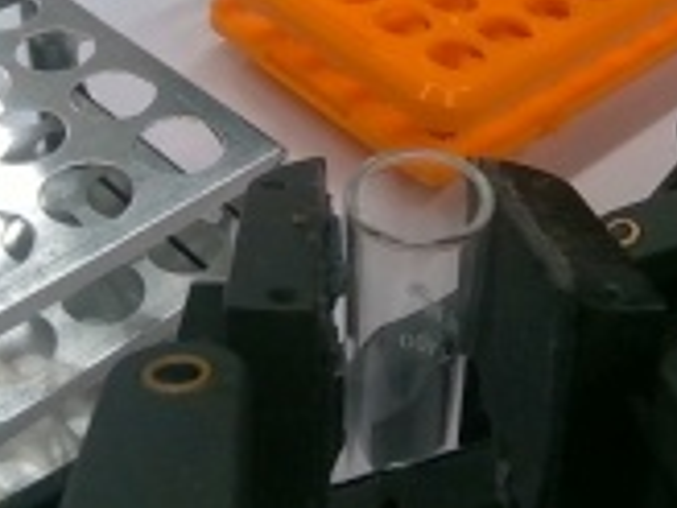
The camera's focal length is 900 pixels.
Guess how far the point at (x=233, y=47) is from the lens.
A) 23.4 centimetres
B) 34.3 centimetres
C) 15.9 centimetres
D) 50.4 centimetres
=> B)
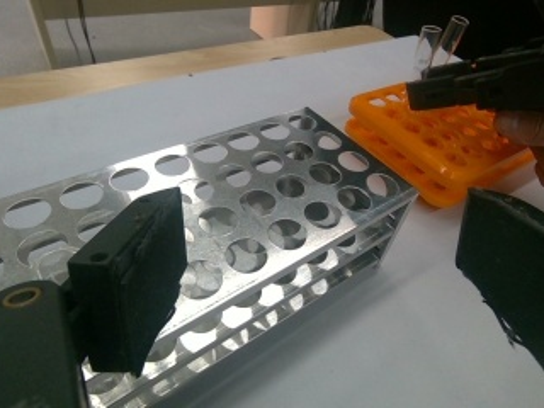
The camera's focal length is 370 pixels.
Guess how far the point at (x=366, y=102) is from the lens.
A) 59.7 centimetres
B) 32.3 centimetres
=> B)
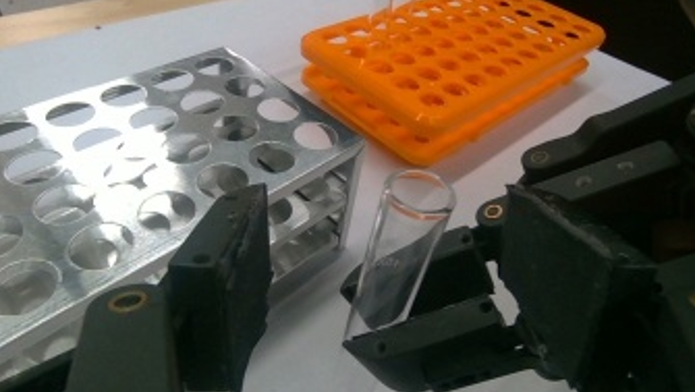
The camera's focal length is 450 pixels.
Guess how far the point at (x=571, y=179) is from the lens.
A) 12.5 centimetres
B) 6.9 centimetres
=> A)
